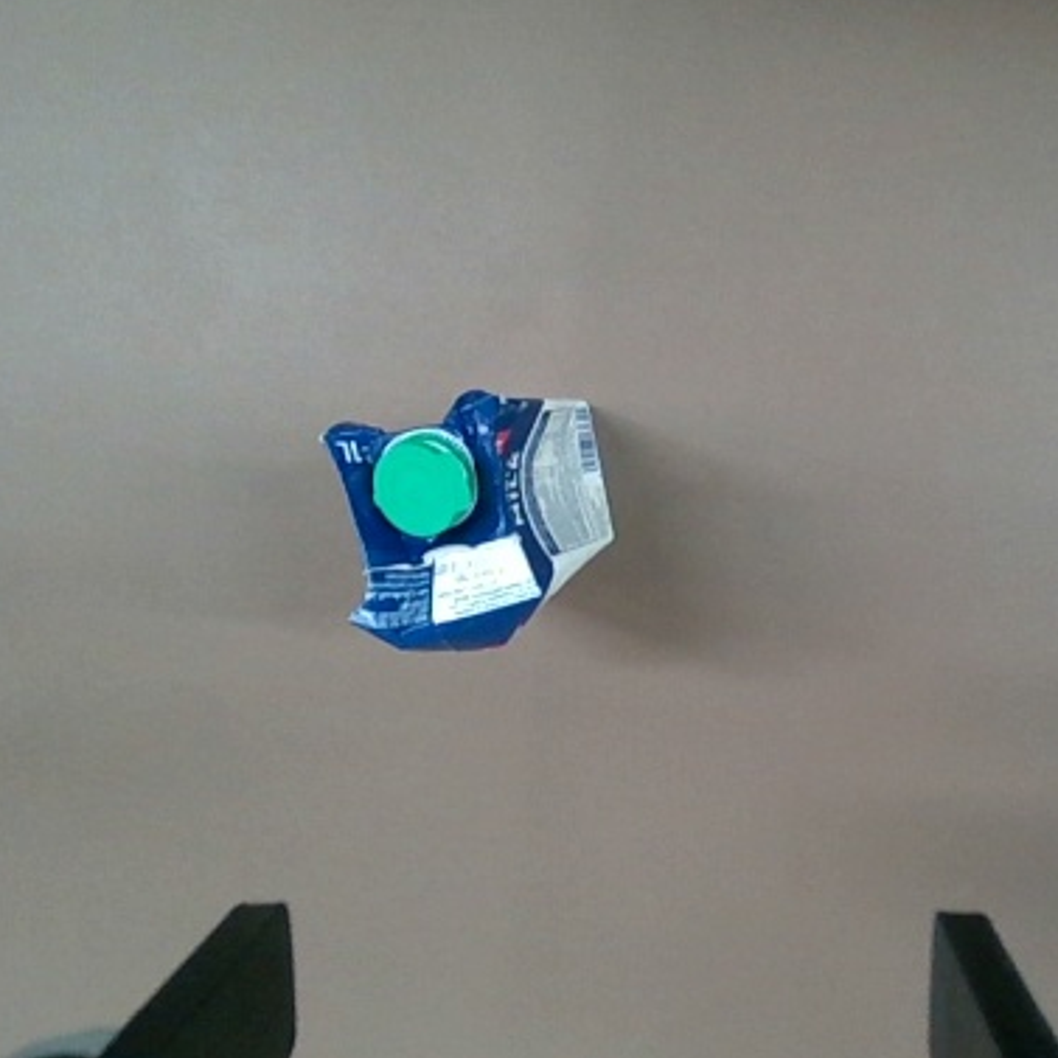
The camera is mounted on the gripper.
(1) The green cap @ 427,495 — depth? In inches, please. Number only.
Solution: 13.4
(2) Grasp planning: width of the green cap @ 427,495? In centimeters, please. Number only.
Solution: 3.4
